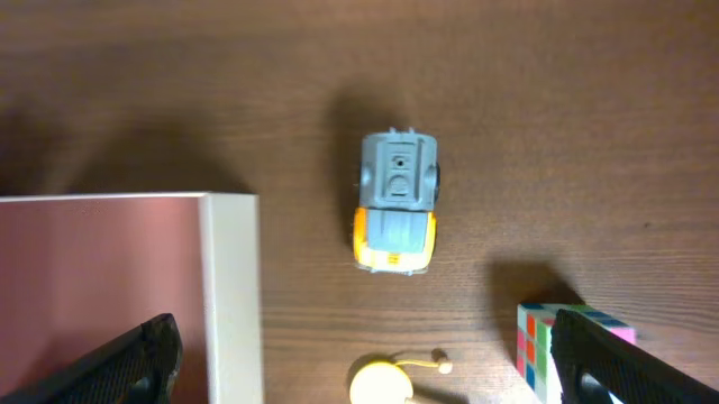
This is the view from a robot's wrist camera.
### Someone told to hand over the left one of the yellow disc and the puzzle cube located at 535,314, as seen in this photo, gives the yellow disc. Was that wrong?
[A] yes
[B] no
[B]

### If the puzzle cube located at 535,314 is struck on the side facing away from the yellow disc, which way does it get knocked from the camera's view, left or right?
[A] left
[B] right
[A]

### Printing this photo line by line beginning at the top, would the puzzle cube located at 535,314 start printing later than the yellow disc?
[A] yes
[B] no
[B]

